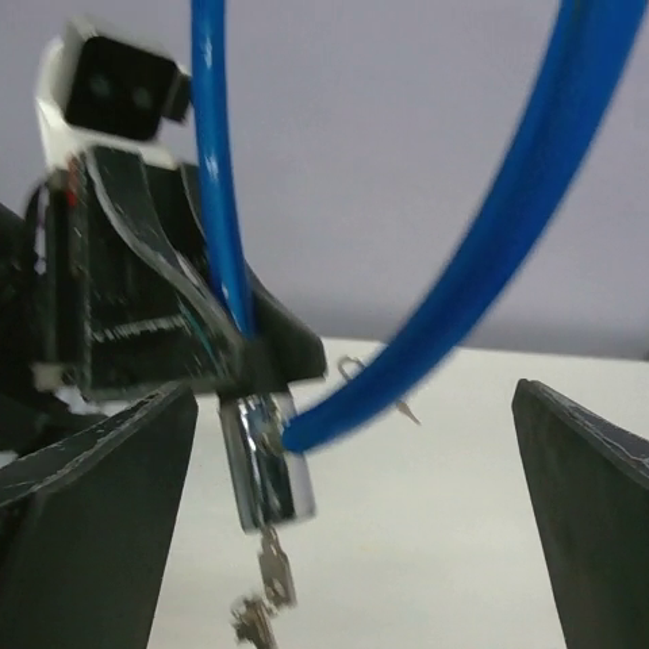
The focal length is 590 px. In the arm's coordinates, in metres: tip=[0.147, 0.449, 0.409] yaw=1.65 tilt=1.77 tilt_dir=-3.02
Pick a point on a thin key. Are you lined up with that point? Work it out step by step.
Thin key: pixel (273, 560)
Going straight down, the gripper lands at: (321, 498)
Offset right in the picture ≈ -0.011 m
Offset up in the picture ≈ -0.012 m
Picture right, in the arm's axes = (cos(yaw), sin(yaw)) = (cos(1.65), sin(1.65)) = (-0.079, 0.997)
Picture up, in the arm's axes = (-sin(yaw), cos(yaw)) = (-0.997, -0.079)
Move = offset right * picture right + offset up * picture up = -0.011 * (-0.079, 0.997) + (-0.012) * (-0.997, -0.079) = (0.013, -0.010) m
Target = tip + move = (0.147, 0.449) + (0.013, -0.010) = (0.160, 0.439) m
Length of the move = sqrt(0.013^2 + (-0.010)^2) = 0.016 m
Lined up (within 0.02 m)? 0.016 < 0.02, so yes
